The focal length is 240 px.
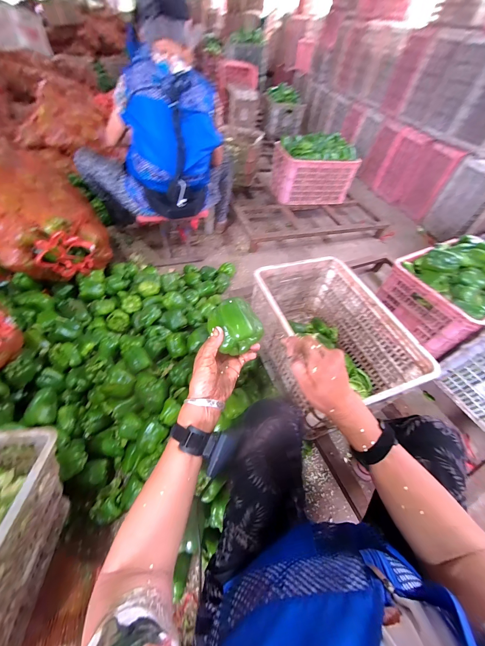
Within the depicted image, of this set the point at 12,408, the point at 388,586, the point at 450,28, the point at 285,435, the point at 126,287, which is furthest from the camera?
the point at 450,28

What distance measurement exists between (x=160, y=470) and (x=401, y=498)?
0.33 meters

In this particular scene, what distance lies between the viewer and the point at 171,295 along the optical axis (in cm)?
103.6

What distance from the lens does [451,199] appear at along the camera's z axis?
1308mm

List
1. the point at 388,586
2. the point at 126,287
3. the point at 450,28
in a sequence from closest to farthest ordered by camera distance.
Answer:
1. the point at 388,586
2. the point at 126,287
3. the point at 450,28

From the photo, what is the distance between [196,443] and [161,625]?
0.540ft

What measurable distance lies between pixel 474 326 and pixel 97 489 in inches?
47.88

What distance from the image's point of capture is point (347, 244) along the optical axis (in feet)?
5.12

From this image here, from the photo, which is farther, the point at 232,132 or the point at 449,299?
the point at 232,132

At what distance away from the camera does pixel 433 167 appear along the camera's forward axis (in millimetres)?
1369

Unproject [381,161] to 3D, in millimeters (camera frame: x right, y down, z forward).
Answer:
(973, -1127, 1695)

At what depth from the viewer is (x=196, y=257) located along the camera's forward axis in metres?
1.42

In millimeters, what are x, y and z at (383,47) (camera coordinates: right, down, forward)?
(916, -1787, 1573)

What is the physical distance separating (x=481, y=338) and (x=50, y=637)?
1268 millimetres

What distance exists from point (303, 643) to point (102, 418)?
0.78 metres

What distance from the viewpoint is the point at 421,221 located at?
1511 millimetres

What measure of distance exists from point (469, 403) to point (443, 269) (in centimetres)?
45.0

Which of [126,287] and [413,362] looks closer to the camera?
[413,362]

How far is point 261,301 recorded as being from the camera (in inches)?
32.35

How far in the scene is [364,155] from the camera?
1833mm

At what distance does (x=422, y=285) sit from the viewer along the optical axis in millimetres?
819

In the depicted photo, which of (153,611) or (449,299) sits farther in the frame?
(449,299)

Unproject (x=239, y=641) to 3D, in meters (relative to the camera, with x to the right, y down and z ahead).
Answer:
(-0.003, 0.300, 0.229)
